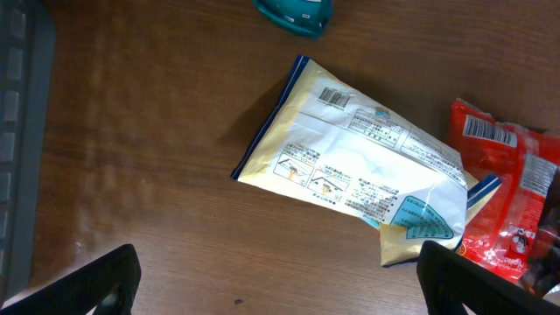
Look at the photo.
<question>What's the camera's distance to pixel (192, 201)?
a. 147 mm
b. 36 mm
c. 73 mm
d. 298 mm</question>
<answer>d.</answer>
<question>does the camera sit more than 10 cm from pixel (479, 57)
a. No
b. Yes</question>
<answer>b.</answer>
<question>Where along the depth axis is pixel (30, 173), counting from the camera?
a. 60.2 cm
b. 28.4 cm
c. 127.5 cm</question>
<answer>b.</answer>
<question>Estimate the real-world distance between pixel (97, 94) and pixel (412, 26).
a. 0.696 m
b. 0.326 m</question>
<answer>b.</answer>
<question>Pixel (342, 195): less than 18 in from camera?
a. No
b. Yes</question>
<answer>b.</answer>
